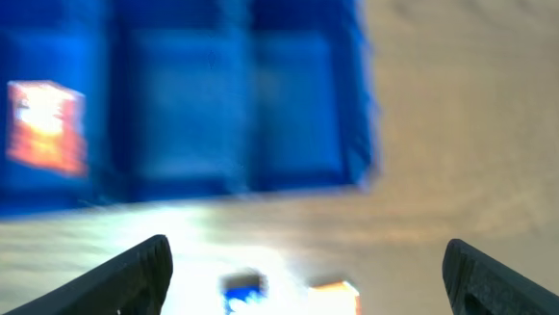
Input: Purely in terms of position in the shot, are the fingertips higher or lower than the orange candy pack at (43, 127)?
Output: lower
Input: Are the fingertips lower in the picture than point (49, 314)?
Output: no
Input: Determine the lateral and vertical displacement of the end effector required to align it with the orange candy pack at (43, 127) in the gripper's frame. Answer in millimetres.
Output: left: 214 mm; down: 25 mm
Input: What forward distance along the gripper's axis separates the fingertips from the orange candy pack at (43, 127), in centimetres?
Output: ~14.1 cm
